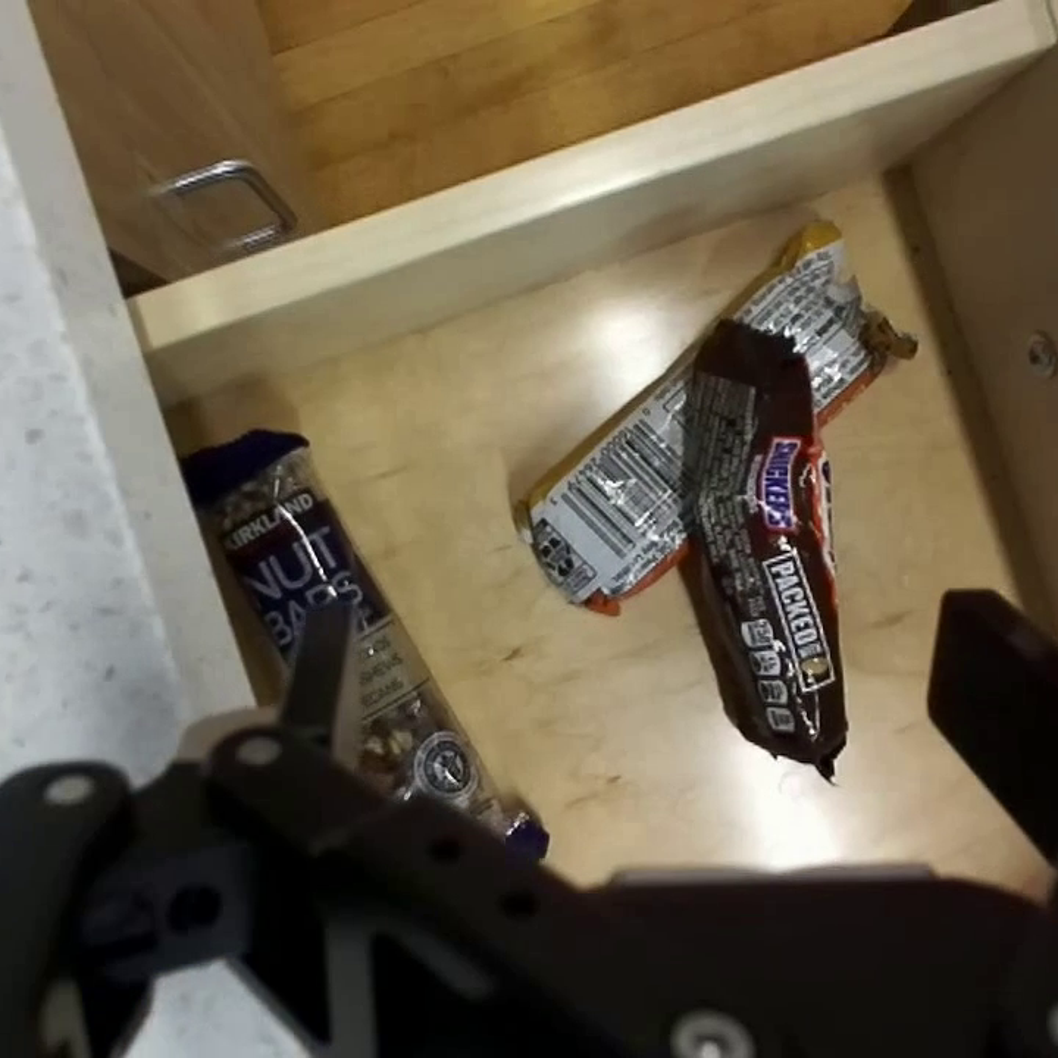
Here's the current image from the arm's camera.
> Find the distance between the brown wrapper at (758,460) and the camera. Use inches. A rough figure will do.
11 in.
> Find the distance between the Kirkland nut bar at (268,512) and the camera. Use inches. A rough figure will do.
12 in.
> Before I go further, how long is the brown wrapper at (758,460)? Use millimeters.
116 mm.
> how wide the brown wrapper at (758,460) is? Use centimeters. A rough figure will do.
4 cm.
